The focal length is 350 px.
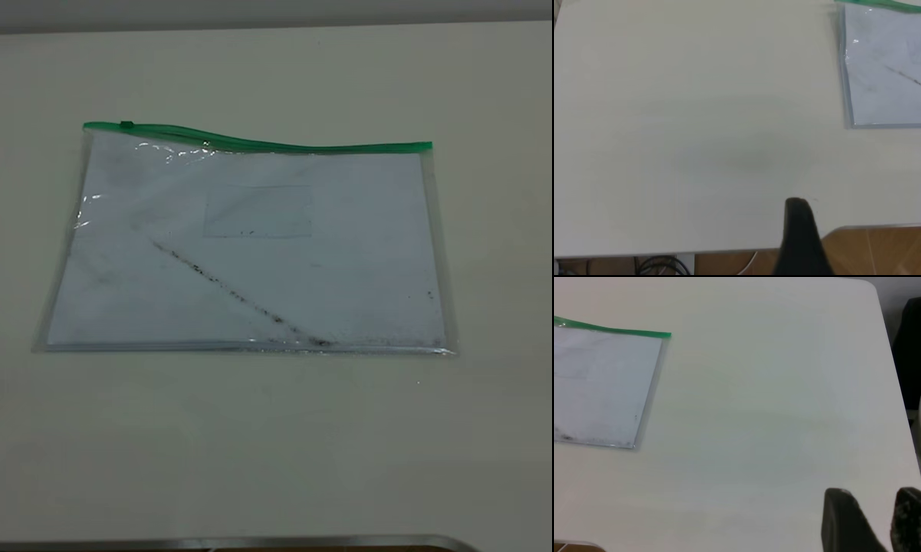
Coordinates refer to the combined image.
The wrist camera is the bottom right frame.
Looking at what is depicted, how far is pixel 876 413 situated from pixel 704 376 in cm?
28.8

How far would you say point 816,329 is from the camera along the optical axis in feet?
2.175

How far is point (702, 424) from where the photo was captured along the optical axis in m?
0.537

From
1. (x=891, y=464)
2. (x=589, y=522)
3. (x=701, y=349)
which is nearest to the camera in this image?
(x=589, y=522)

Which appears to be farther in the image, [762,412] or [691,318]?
[691,318]

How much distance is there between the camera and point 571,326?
2.067ft

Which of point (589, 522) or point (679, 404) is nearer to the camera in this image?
point (589, 522)

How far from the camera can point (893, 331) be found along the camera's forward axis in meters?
0.958

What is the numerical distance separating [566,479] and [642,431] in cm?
11.9

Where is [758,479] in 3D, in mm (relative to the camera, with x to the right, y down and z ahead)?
(35, 87, 494)

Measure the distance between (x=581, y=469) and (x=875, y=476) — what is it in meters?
0.415

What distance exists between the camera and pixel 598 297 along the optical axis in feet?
2.213

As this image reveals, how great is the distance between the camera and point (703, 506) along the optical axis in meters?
0.468

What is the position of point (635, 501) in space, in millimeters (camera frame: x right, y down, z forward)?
(-131, 112, 466)

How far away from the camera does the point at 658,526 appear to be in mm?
450

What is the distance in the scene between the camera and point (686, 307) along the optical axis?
67.4 cm

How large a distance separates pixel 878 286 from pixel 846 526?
872 millimetres
